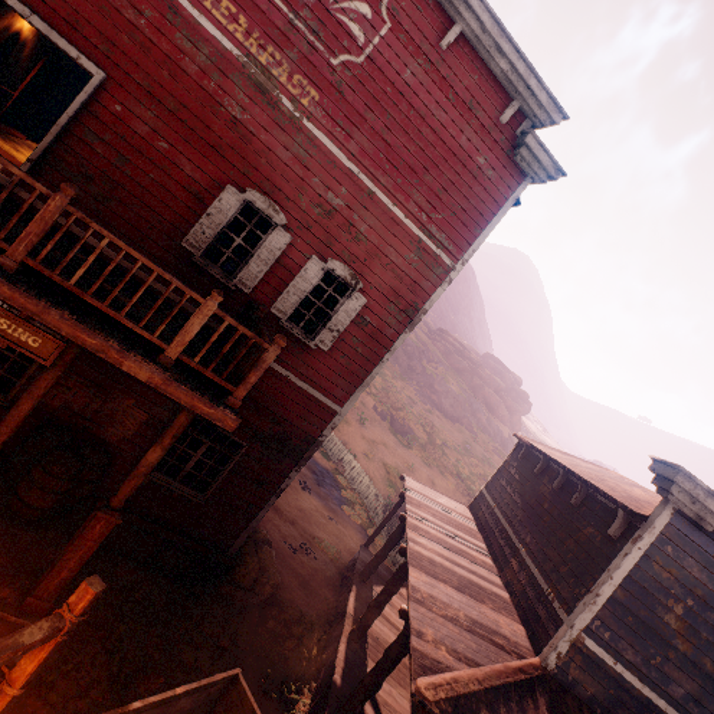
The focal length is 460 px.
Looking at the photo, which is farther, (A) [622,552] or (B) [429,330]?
(B) [429,330]

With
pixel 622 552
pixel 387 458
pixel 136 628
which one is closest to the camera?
pixel 622 552

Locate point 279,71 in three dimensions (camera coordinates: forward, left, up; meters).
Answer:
(7.71, 1.35, 5.03)

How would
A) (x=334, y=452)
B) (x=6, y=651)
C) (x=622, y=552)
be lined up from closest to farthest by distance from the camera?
(x=6, y=651)
(x=622, y=552)
(x=334, y=452)

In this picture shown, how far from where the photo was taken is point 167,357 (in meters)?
5.62

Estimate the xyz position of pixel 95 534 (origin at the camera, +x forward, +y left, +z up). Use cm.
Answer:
(647, 352, -236)

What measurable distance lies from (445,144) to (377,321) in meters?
3.88

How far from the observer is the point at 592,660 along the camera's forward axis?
7.78 meters

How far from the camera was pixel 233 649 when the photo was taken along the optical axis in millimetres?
9894

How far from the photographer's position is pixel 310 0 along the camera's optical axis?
295 inches

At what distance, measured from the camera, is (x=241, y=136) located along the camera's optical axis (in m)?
7.87

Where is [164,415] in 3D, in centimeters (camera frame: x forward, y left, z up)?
(905, 370, -108)

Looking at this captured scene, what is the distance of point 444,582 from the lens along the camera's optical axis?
911 cm

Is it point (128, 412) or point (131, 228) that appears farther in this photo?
point (128, 412)

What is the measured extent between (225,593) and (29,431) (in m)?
5.38

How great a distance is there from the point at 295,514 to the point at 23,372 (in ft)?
36.0

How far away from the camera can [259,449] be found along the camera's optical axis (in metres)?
9.91

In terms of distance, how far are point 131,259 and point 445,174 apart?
20.5ft

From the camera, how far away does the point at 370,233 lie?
9142mm

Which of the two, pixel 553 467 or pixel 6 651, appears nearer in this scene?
pixel 6 651

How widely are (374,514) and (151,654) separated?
48.1ft

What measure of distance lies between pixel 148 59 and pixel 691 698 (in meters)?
13.3

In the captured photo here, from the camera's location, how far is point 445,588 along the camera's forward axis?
350 inches
